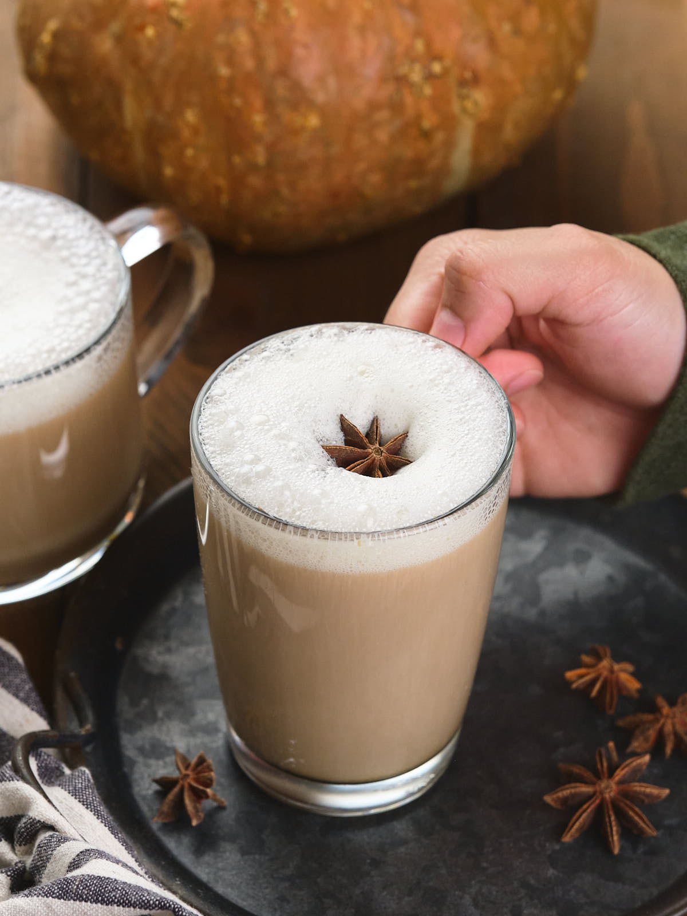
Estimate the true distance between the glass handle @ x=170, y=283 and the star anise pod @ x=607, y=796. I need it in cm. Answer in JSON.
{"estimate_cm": 21.0}
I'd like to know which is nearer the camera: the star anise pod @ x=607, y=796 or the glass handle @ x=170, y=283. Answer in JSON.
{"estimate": "star anise pod"}
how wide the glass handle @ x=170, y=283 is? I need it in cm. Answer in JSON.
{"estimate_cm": 2.5}
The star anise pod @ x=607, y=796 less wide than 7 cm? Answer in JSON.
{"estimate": true}
